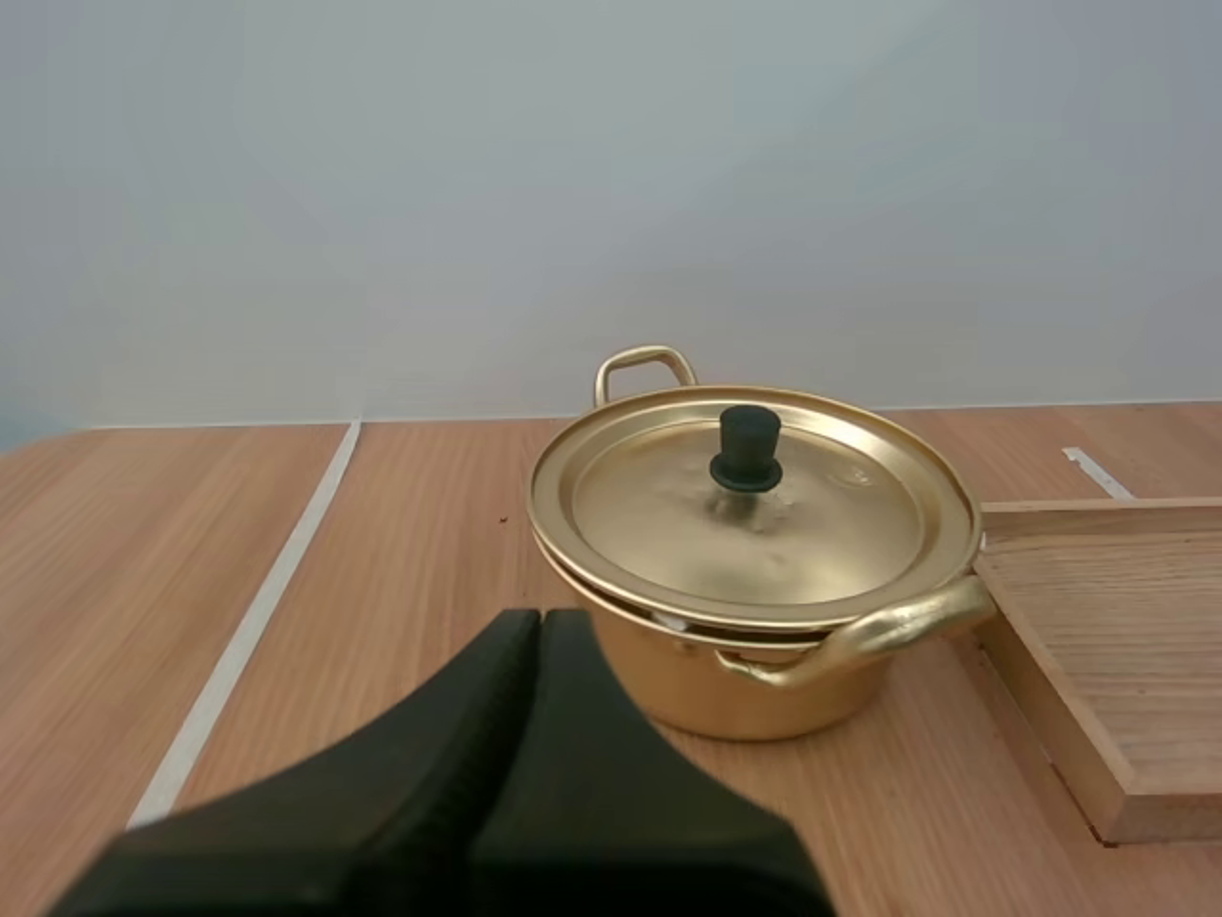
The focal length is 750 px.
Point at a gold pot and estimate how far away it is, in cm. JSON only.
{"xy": [757, 543], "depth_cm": 25.5}
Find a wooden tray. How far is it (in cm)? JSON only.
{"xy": [1104, 635], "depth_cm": 30.5}
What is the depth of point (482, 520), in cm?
39.6
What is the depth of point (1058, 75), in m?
0.398
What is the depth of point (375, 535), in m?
0.384
